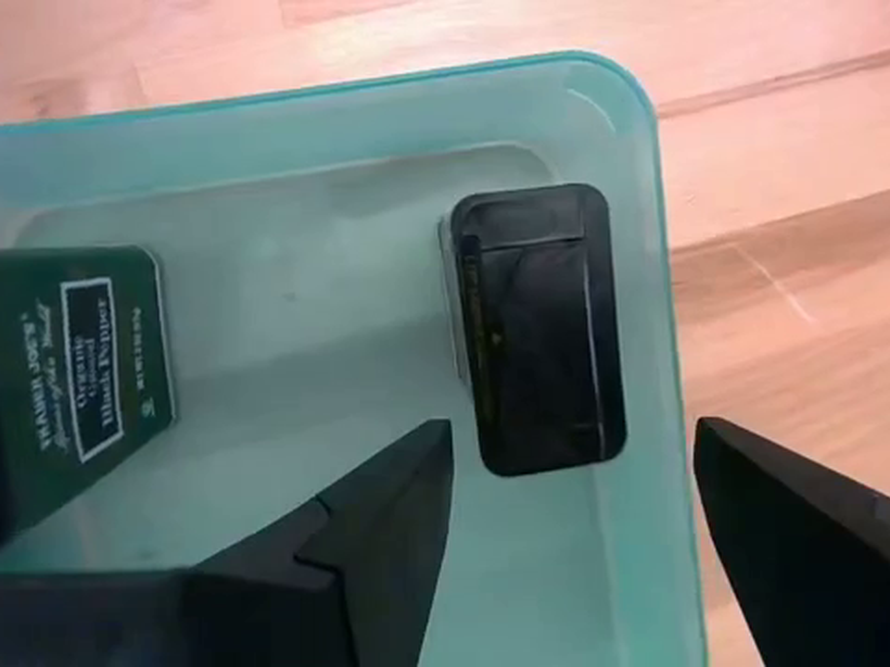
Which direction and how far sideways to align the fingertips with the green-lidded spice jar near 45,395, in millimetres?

108 mm to the left

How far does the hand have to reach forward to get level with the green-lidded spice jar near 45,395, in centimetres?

~1.6 cm

